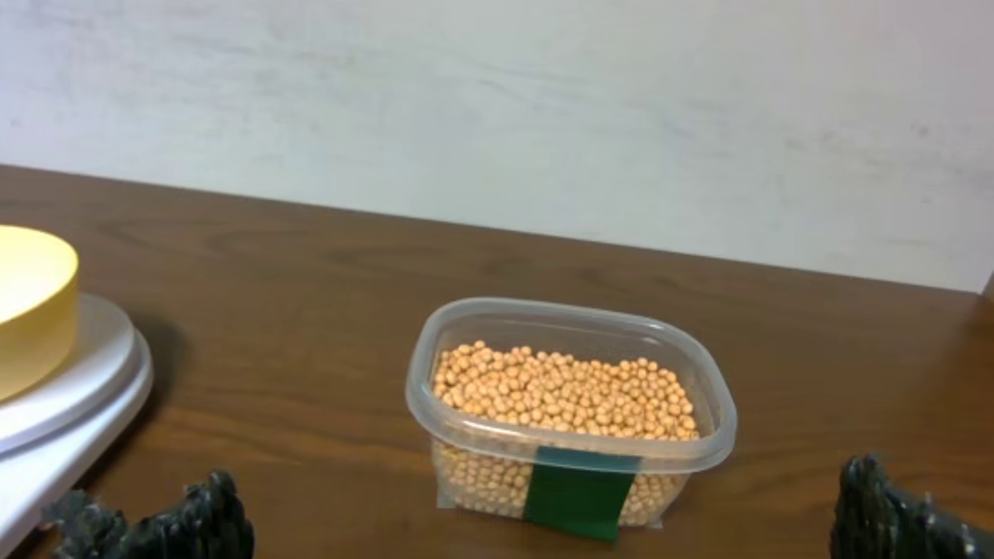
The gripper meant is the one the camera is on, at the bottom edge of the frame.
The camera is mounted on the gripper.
My fingers vs the pale yellow bowl @ [15, 264]: how far apart, left to right in centimetres? No need to be exact. Don't use digits.
Answer: twenty-seven centimetres to the left
How far past the fingertips, in the pointing direction, is the pale yellow bowl @ [15, 264] in centimetres? No need to be exact. Don't use digits.
Answer: twenty-two centimetres
Exercise: find the lateral displacement from the fingertips to the scale @ [31, 441]. Report lengths in centimetres. No need to be exact. Don't use digits.
Answer: twenty-three centimetres to the left
Forward gap along the gripper's pointing direction between gripper tips and the scale @ [31, 441] in centimetres? No need to be exact. Don't use digits.
Answer: fourteen centimetres
